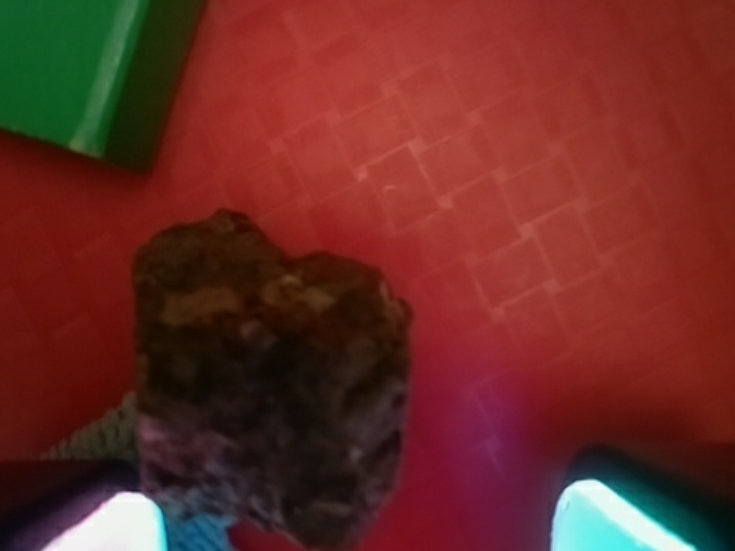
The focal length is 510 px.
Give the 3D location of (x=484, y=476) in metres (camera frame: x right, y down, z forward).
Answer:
(0.017, 0.029, 0.072)

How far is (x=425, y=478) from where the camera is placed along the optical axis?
0.072m

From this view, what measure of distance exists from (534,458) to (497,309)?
2.3 cm

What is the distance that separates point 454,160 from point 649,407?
0.150ft

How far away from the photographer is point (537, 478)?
7.3 centimetres

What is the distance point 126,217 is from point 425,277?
42 mm

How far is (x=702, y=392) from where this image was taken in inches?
2.90

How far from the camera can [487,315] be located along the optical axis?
0.071 m

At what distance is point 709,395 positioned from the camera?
0.242 ft

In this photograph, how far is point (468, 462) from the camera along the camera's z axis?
0.072 metres

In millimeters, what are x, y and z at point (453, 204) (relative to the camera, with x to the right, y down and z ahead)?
(12, -10, 71)

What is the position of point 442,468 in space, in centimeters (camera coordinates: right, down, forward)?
(1.1, 2.8, 7.2)

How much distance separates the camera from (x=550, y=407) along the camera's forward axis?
0.237ft

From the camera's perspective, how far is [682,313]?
0.073 m

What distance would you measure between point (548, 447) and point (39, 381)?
0.244 ft

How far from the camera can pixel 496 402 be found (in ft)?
0.235

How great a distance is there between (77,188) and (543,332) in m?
0.068
